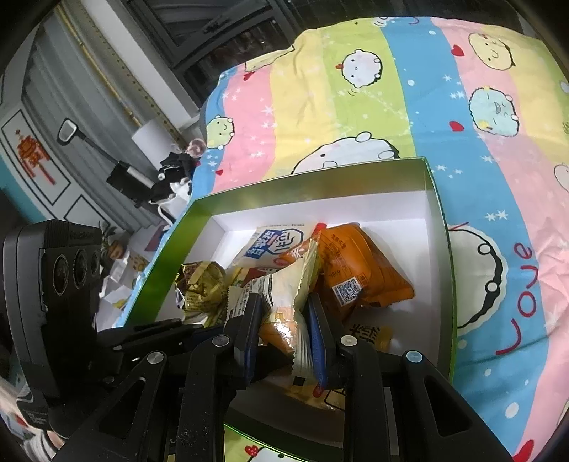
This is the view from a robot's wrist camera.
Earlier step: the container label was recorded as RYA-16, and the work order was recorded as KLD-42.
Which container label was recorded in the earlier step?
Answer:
RYA-16
Between the striped cartoon-print bedspread at x=409, y=82 and the spot at x=407, y=312, how far is it (inches)? Reply in plain English.
Answer:
It comes to 13.7 in.
Could you estimate how far the striped cartoon-print bedspread at x=409, y=82 is from the camera (inches)? Reply in plain English.
Answer:
Estimated at 9.4 in.
distance camera the spot at x=115, y=215
[inches] Reply in plain English.
Answer:
Depth: 67.7 in.
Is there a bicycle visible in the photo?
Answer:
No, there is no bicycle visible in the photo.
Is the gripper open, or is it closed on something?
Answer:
The gripper appears to be closed on a packet.
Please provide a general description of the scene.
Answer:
A black gripper reaches into an open box with a white interior that contains several packets in shiny wrappers. The box rests on a colourful surface covering decorated with cartoon faces and hearts. A cluttered room with pale curtains is visible in the background on the left.
